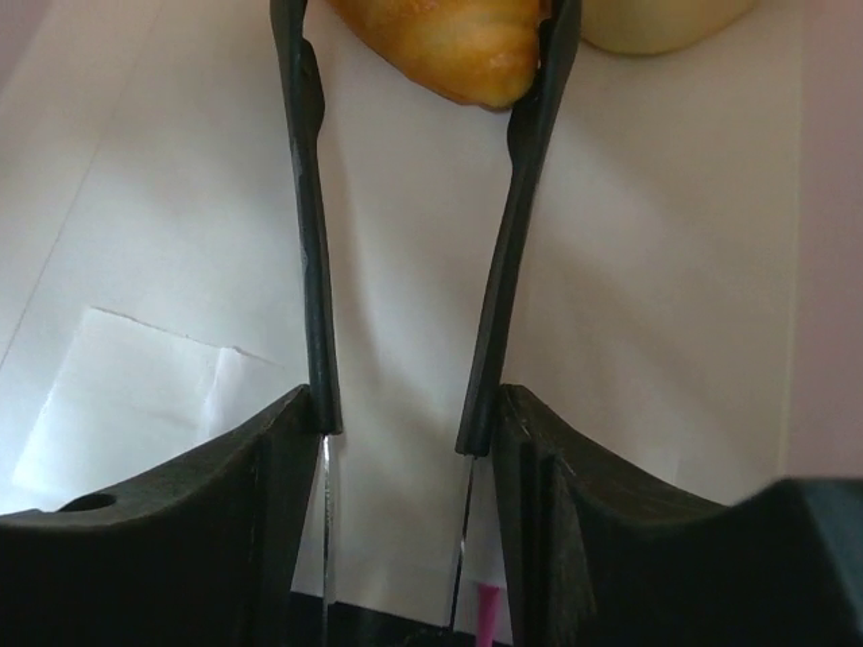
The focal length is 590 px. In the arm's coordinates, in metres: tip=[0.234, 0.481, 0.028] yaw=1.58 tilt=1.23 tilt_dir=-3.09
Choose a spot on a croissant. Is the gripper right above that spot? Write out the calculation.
Croissant: at (461, 43)
Going straight down, the gripper lands at: (408, 403)
Error right in the picture ≈ 0.019 m
Error up in the picture ≈ 0.089 m
Picture right, in the arm's axes = (cos(yaw), sin(yaw)) = (cos(1.58), sin(1.58)) = (-0.009, 1.000)
Picture up, in the arm's axes = (-sin(yaw), cos(yaw)) = (-1.000, -0.009)
Move = error right × picture right + error up × picture up = 0.019 × (-0.009, 1.000) + 0.089 × (-1.000, -0.009) = (-0.089, 0.018) m
New position = tip + move = (0.234, 0.481) + (-0.089, 0.018) = (0.145, 0.499) m
Length of the move = √((-0.089)² + 0.018²) = 0.091 m
Lined up (within 0.02 m)? 0.091 ≥ 0.02, so no
